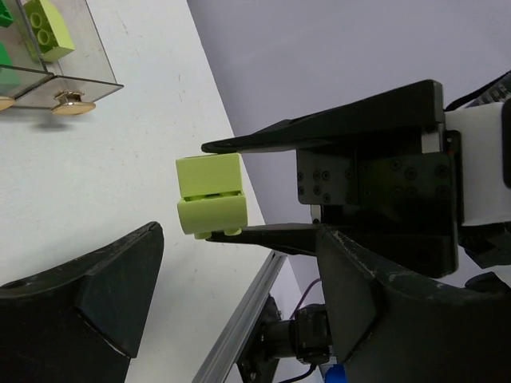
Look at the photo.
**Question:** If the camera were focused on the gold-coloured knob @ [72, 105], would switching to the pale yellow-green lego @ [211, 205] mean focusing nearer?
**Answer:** Yes

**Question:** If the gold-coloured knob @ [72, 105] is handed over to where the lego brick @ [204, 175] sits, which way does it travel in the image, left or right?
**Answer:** Right

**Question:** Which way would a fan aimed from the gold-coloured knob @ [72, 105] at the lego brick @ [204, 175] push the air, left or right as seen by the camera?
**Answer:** Right

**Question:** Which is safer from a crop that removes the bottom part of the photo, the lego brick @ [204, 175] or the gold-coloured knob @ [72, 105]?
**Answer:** The gold-coloured knob

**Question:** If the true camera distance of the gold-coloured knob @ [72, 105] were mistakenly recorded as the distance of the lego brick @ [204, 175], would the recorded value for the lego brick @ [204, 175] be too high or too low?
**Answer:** Too high

